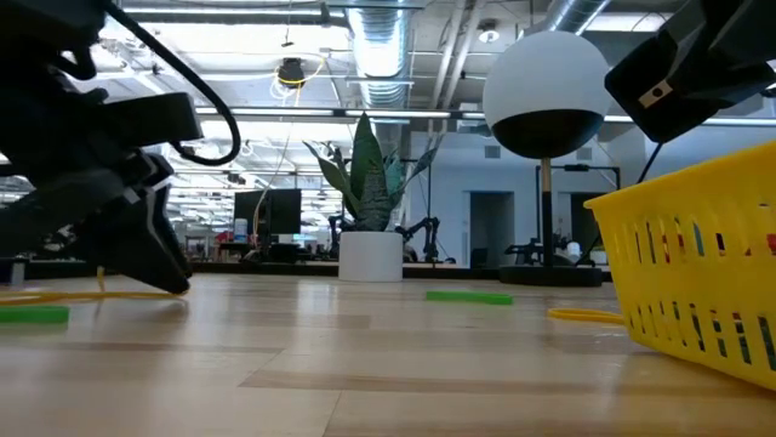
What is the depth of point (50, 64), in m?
0.224
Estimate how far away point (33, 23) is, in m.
0.188
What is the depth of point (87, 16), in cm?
19.6
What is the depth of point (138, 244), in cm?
26.6
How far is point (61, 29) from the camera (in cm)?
19.5
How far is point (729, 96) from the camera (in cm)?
19.5
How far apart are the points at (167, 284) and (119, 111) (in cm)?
12.1
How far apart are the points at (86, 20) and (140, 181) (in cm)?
18.3
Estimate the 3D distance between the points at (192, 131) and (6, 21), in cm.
10.0
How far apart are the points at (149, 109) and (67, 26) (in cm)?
6.5
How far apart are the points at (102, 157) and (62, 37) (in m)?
0.072
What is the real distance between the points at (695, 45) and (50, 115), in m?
0.348
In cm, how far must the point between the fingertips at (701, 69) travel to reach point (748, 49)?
1.5
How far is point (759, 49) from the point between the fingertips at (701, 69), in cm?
1.8
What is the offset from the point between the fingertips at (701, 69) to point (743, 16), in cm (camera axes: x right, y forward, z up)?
0.9, -0.9, 1.7
